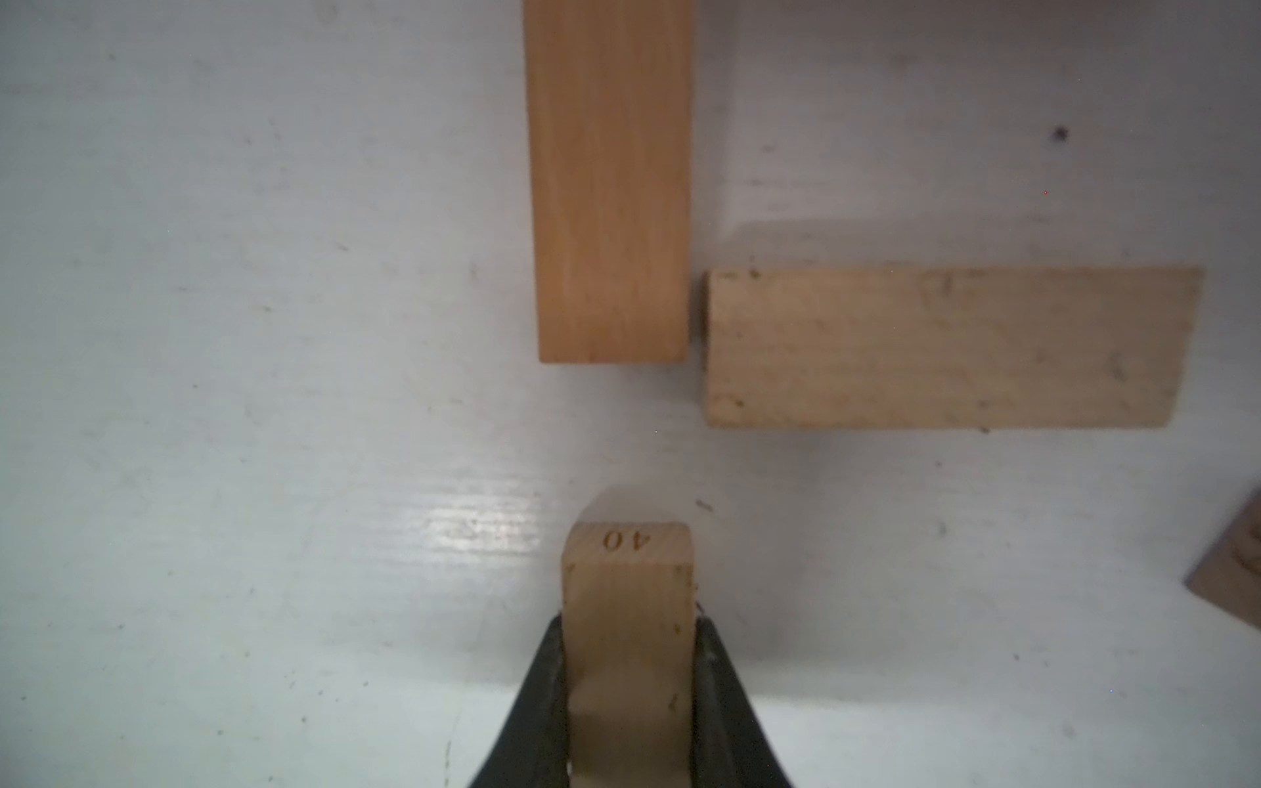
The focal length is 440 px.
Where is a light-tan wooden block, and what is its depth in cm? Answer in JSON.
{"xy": [856, 349], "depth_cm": 6.9}
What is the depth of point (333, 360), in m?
0.085
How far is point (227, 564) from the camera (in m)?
0.097
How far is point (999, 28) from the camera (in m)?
0.070
